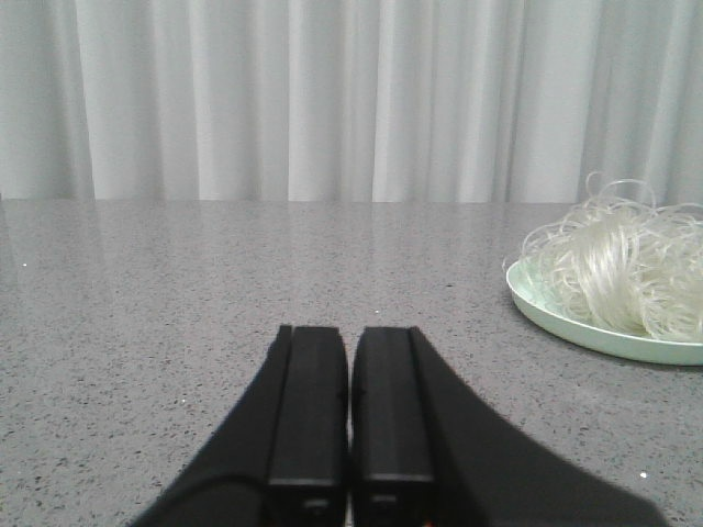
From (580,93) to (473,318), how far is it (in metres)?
0.495

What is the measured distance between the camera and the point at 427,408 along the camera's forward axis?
0.281 feet

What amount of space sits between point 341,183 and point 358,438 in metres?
0.743

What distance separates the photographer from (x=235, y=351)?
0.358m

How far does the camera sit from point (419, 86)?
768 mm

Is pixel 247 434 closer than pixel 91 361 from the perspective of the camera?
Yes

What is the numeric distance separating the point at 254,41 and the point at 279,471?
2.475 feet

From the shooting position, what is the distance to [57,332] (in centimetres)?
38.4

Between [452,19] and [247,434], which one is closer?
[247,434]

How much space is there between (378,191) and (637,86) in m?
0.398

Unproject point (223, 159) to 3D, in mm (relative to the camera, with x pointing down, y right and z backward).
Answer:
(-116, -188, -788)

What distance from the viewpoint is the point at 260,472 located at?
7.0 centimetres

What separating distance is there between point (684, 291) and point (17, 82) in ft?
2.715

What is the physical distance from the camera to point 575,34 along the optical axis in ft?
2.428

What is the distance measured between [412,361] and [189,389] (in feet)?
0.807

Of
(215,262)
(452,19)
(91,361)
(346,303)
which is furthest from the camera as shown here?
(452,19)

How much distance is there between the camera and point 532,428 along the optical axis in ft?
0.927

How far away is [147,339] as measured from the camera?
1.226 ft

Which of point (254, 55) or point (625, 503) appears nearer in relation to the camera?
point (625, 503)

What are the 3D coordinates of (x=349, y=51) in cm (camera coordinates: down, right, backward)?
(-26.4, -0.4, -75.9)

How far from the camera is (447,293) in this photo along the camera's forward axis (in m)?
0.459

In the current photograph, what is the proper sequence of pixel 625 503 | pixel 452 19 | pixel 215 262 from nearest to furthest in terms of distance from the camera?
pixel 625 503, pixel 215 262, pixel 452 19

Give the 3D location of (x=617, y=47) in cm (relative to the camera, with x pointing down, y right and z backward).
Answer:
(-26.9, 37.2, -76.2)
